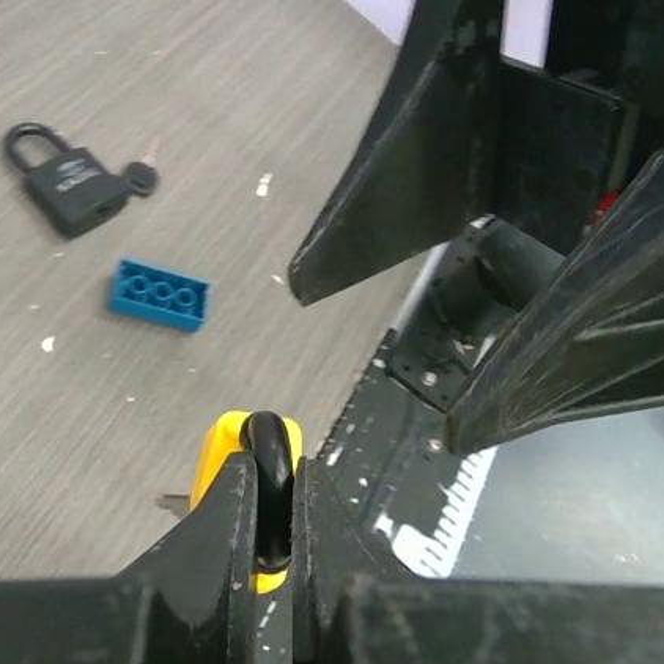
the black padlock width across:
5.3 cm.
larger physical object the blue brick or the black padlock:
The black padlock.
